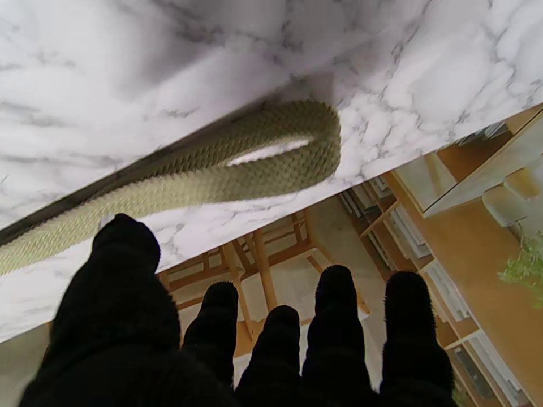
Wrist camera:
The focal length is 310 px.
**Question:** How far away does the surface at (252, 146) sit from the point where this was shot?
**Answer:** 19.5 centimetres

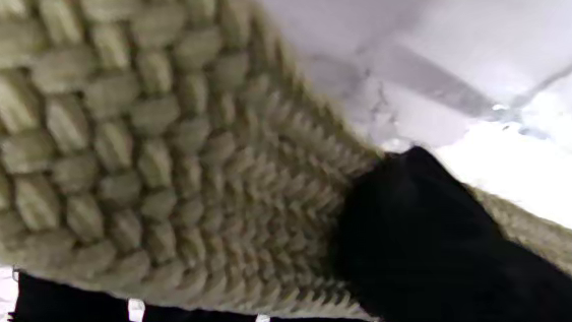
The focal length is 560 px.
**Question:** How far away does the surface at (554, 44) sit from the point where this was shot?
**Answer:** 14.0 centimetres

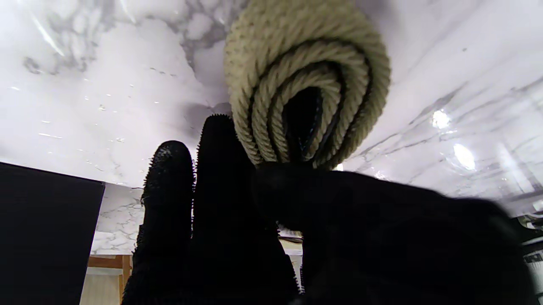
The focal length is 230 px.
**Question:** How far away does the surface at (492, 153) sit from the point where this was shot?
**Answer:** 22.4 centimetres

